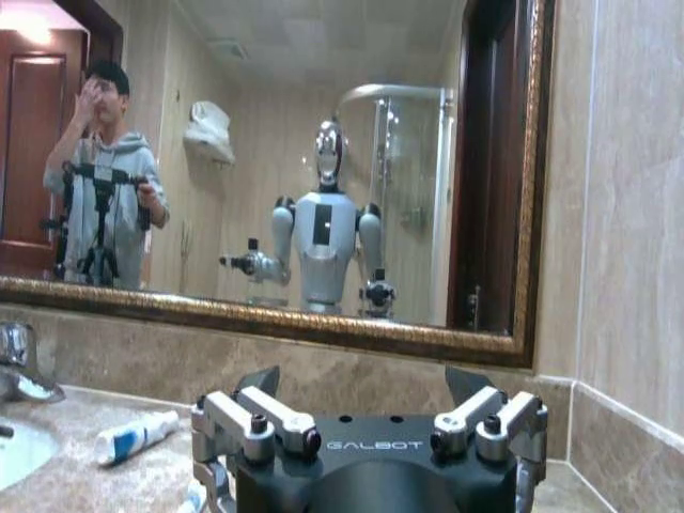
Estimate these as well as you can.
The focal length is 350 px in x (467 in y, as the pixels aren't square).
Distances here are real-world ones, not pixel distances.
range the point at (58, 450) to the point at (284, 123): 60.5 inches
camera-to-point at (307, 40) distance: 67.0 inches
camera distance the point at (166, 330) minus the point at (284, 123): -43.6 inches
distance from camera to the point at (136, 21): 59.8 inches
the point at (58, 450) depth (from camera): 22.5 inches
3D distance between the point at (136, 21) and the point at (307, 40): 29.7 inches
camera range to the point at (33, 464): 21.2 inches
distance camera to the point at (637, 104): 22.4 inches
